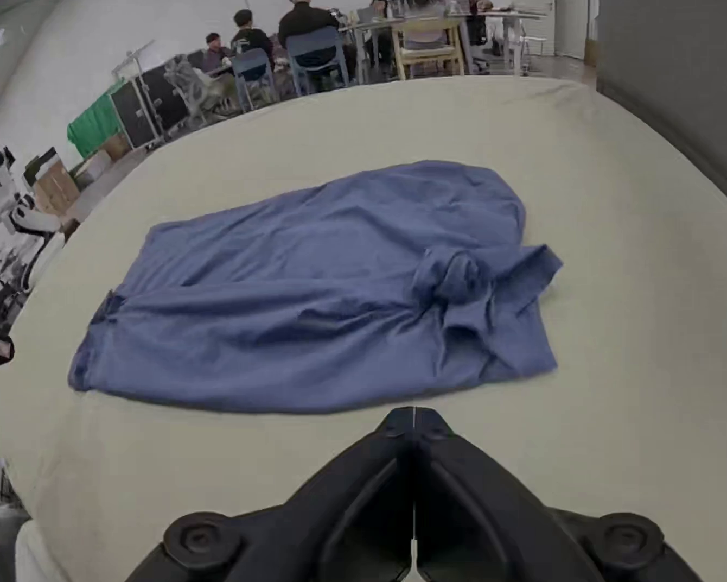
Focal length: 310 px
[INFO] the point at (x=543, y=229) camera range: 12.7 inches.
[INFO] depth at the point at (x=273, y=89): 113.3 inches.
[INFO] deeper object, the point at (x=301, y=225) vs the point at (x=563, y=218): The point at (x=301, y=225).
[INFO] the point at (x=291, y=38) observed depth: 79.2 inches.
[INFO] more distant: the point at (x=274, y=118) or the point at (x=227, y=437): The point at (x=274, y=118).
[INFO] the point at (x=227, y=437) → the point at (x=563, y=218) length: 17.7 inches.
